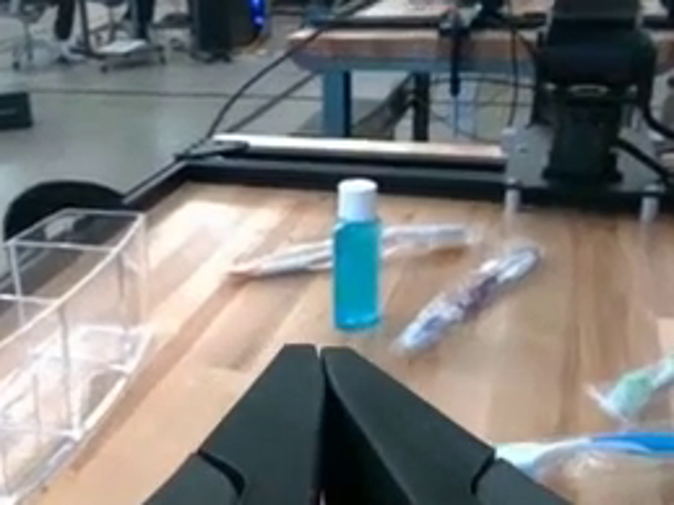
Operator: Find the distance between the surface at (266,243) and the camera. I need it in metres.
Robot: 0.678 m
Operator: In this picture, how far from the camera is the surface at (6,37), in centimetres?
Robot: 478.4 cm
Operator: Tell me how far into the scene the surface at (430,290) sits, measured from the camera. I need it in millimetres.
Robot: 591 mm
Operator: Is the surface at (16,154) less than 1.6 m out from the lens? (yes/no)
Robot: No
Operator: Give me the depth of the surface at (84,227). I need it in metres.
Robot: 0.653 m
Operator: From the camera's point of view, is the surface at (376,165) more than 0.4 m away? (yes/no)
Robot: Yes
